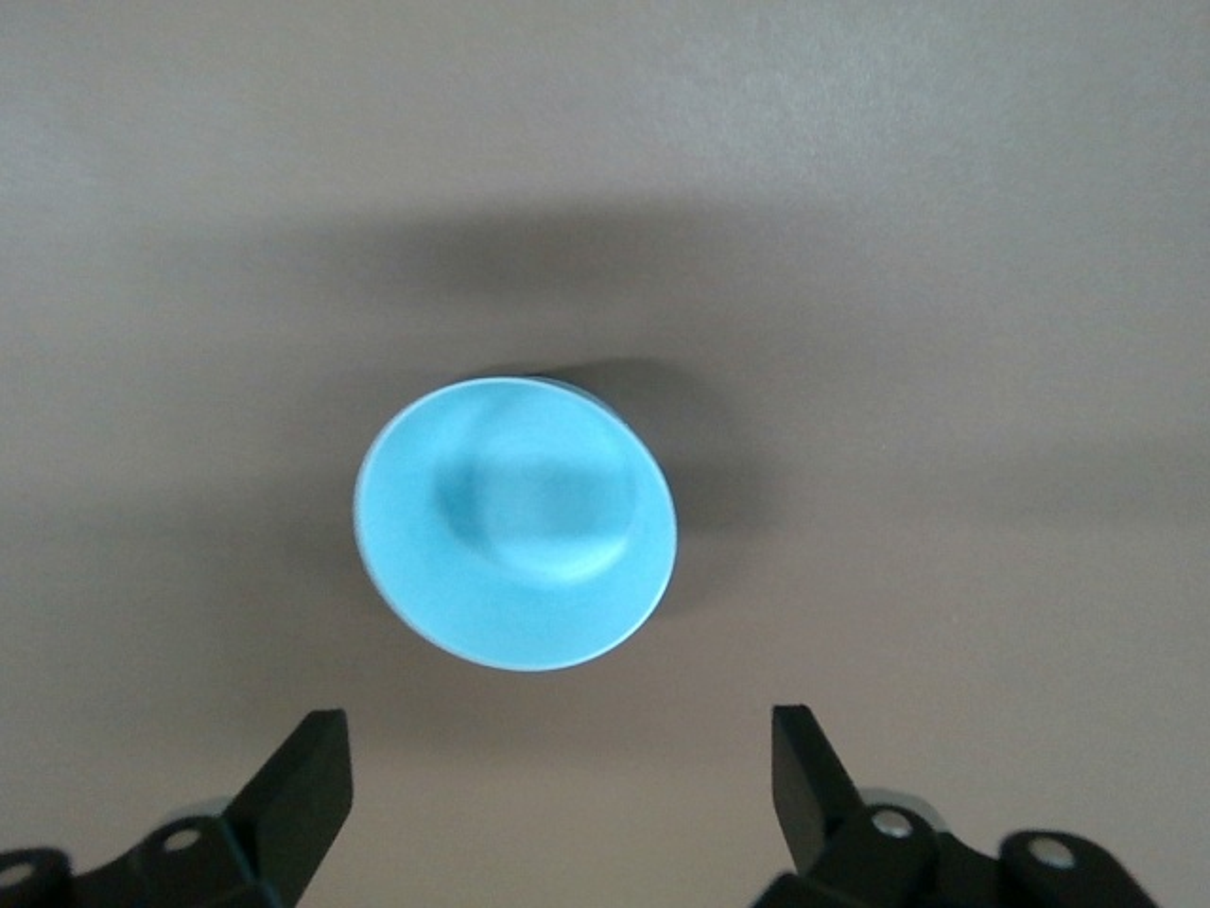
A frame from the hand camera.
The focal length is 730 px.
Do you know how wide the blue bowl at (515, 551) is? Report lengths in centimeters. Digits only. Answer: 11.8
